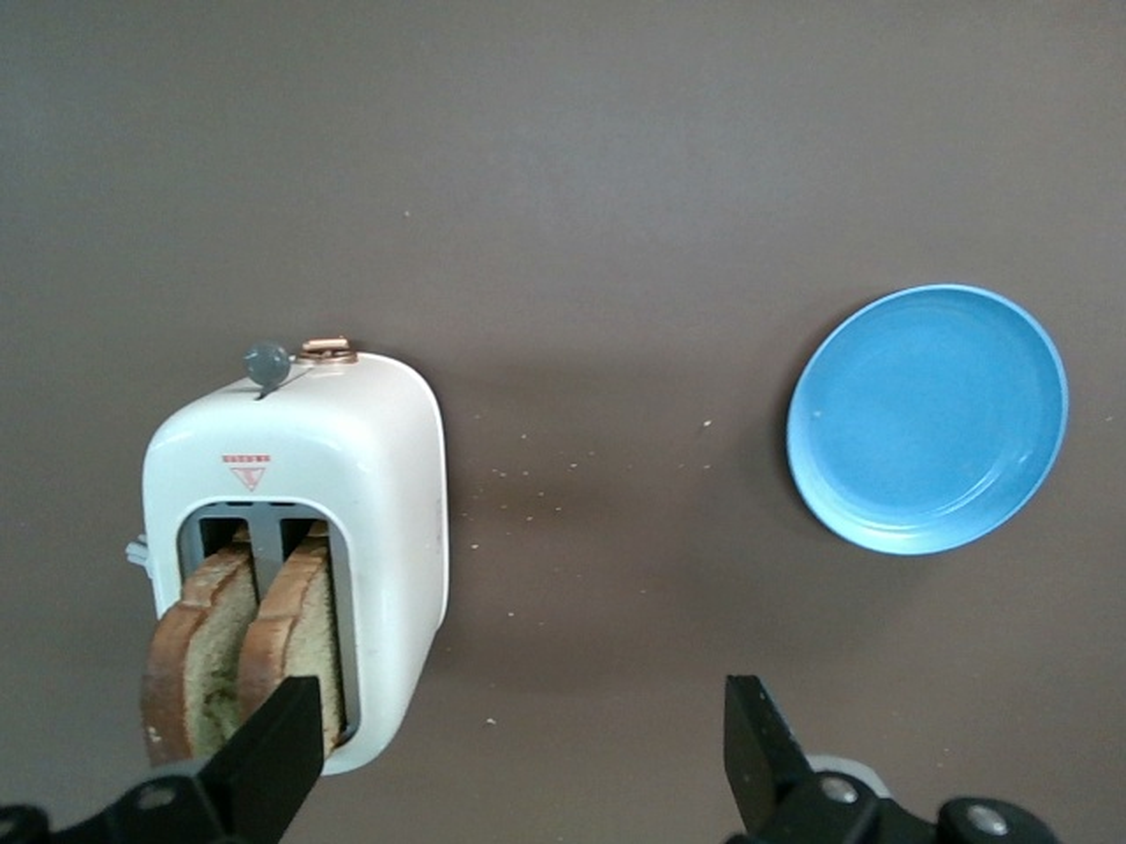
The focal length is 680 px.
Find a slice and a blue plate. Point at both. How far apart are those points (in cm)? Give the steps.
Slice: at (291, 637), depth ≈ 30.8 cm
Blue plate: at (928, 412), depth ≈ 49.6 cm
Gap across the image ≈ 40.3 cm
Depth gap = 49.6 − 30.8 = 18.8 cm
Total distance = √(gap across the image² + depth gap²) = √(40.3² + 18.8²) = 44.5 cm
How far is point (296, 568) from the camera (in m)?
0.341
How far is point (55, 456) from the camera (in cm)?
50.3
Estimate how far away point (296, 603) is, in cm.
32.0
